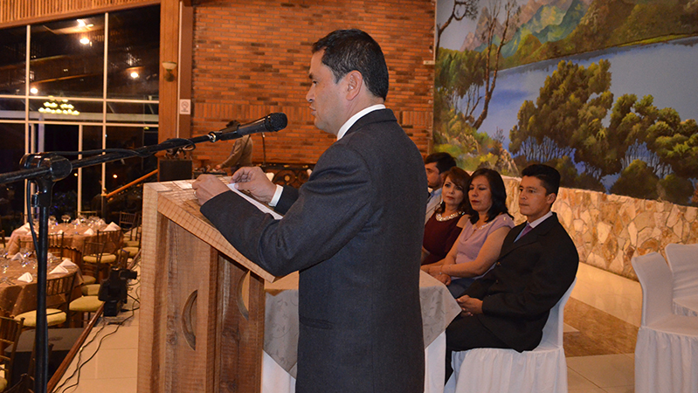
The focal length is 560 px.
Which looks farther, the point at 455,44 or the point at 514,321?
the point at 455,44

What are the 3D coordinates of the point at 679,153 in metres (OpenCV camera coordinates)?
(3.48, -0.46, 5.84)

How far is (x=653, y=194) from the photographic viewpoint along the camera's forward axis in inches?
245

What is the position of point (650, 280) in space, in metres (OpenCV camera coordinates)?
(1.81, 0.51, 3.35)

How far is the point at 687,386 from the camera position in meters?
3.04

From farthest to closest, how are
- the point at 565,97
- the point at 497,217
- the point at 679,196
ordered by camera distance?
the point at 565,97, the point at 679,196, the point at 497,217

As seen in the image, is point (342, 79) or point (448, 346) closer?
point (342, 79)

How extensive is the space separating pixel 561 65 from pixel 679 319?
17.5 ft

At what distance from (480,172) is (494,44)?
280 inches

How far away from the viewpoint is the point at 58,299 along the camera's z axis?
479cm

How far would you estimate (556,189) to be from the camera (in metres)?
2.99

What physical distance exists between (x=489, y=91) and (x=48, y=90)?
8632 millimetres

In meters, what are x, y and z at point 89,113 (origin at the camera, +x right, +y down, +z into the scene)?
(-5.23, -1.67, 11.39)

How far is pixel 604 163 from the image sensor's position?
6987mm

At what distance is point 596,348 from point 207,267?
388cm

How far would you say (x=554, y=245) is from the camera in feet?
8.91

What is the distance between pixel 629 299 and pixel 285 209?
211 inches

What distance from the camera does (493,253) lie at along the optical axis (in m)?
3.15

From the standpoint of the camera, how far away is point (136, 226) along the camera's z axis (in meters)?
9.87

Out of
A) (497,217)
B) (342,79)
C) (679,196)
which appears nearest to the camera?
(342,79)

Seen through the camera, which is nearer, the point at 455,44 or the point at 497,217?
the point at 497,217

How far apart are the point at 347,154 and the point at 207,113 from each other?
10167mm

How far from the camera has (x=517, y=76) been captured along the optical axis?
910cm
